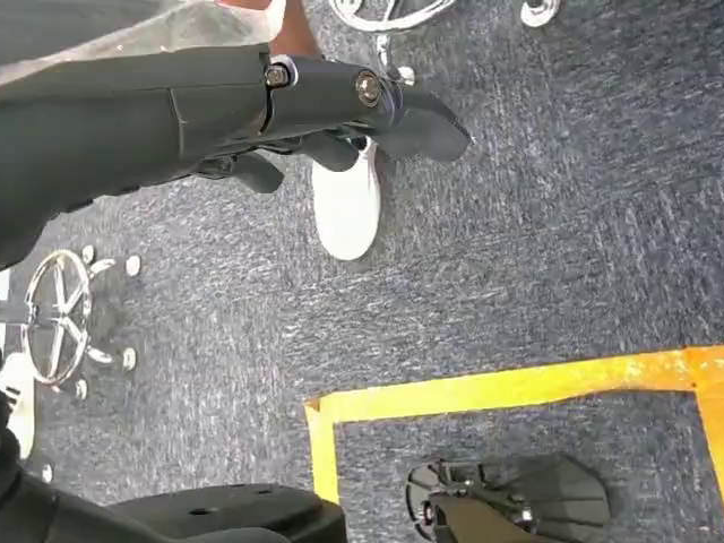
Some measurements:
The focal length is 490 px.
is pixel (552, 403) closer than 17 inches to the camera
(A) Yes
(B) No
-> B
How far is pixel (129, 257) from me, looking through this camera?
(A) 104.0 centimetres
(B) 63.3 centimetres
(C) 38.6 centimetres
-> A
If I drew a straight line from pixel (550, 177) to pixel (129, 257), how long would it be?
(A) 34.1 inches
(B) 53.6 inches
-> A
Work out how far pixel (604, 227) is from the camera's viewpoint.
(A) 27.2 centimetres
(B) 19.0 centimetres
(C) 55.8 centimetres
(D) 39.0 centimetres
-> C
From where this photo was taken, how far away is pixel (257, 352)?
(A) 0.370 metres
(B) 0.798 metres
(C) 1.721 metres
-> B
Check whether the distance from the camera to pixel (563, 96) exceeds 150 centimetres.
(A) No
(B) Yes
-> A
